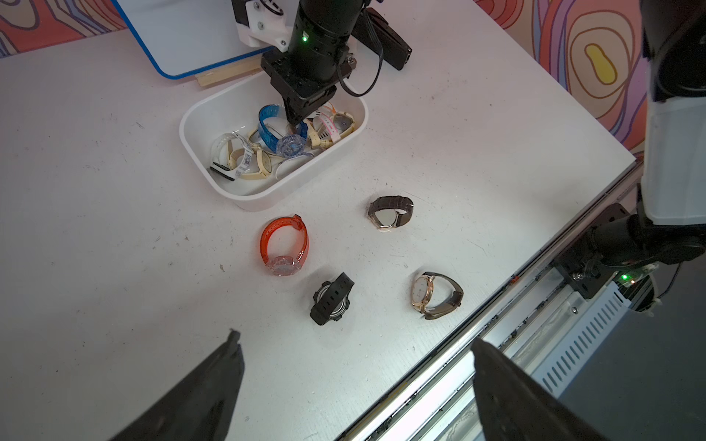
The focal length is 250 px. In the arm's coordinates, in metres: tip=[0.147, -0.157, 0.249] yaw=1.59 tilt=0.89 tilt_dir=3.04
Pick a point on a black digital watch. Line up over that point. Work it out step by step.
Black digital watch: at (331, 298)
Where the gripper would land: (327, 340)
Error right in the image ≈ 0.001 m
Error up in the image ≈ 0.041 m
Image right, in the arm's axes = (cos(yaw), sin(yaw)) = (cos(1.59), sin(1.59)) = (-0.019, 1.000)
Image up, in the arm's axes = (-sin(yaw), cos(yaw)) = (-1.000, -0.019)
Move = error right * image right + error up * image up = 0.001 * (-0.019, 1.000) + 0.041 * (-1.000, -0.019) = (-0.041, 0.000) m
Target = tip + move = (0.147, -0.157) + (-0.041, 0.000) = (0.106, -0.157) m
Distance to move = sqrt((-0.041)^2 + 0.000^2) = 0.041 m
Lined up already (within 0.02 m)? 0.041 >= 0.02, so no
